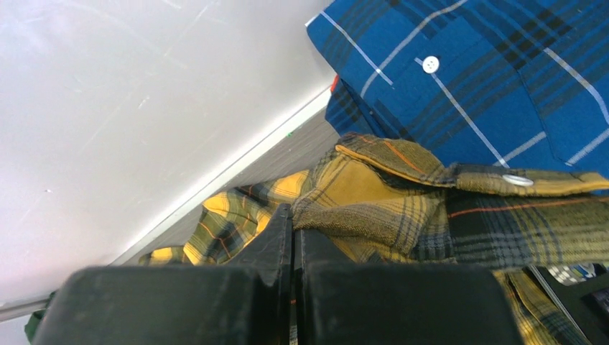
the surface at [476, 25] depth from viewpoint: 9.2 inches
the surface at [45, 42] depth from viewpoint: 9.6 inches
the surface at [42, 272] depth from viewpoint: 24.3 inches
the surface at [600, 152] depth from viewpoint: 8.1 inches
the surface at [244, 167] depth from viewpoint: 21.8 inches
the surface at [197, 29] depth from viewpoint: 11.6 inches
